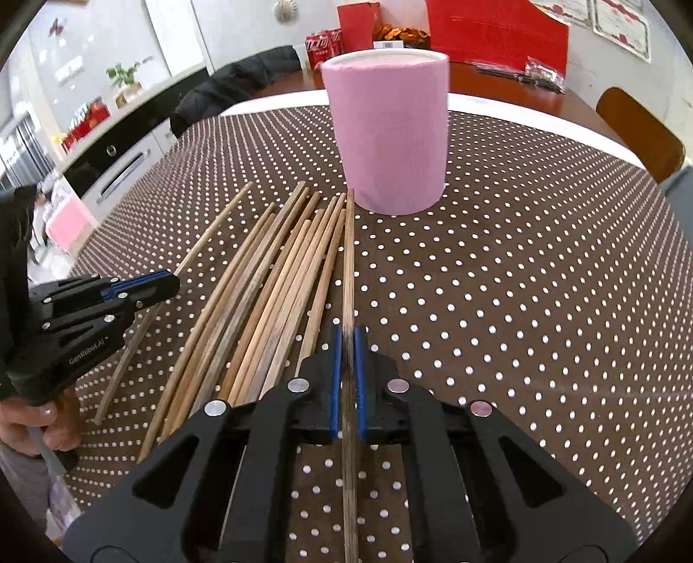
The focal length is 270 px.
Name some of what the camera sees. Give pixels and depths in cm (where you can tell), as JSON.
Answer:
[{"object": "pink holder", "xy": [390, 134], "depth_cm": 14.2}, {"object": "wooden chair", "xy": [641, 134]}]

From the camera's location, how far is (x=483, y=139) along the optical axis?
0.243 m

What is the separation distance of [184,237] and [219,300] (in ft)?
0.358

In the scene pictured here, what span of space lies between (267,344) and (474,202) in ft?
0.581

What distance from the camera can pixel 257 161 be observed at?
28.1 cm

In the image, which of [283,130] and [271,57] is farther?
[271,57]

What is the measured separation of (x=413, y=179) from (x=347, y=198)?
0.051 metres

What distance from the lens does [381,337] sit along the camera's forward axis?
0.139 m

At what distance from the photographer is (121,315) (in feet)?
0.310

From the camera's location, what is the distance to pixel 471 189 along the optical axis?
0.195m

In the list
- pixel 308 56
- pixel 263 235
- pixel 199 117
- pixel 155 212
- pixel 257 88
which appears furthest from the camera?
pixel 257 88

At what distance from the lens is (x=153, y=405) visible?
0.126 meters

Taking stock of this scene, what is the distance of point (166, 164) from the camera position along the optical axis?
359mm

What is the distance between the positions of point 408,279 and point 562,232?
13.2 centimetres

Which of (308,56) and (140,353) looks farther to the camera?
(308,56)

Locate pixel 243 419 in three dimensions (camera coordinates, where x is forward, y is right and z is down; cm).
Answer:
(6.3, -3.0, 4.3)

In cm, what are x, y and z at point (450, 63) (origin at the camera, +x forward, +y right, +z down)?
(53.0, 27.7, -55.2)

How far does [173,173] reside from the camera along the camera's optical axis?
12.68 inches
